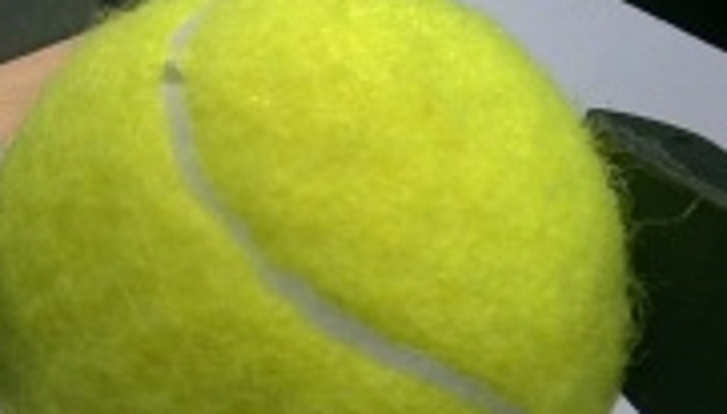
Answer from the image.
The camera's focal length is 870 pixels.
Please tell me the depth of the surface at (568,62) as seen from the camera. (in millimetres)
546
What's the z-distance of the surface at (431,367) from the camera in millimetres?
76
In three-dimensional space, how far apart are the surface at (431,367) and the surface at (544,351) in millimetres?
12
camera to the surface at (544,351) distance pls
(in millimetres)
81
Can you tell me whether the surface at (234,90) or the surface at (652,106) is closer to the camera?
surface at (234,90)
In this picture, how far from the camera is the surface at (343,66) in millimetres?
81
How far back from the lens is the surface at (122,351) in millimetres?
75
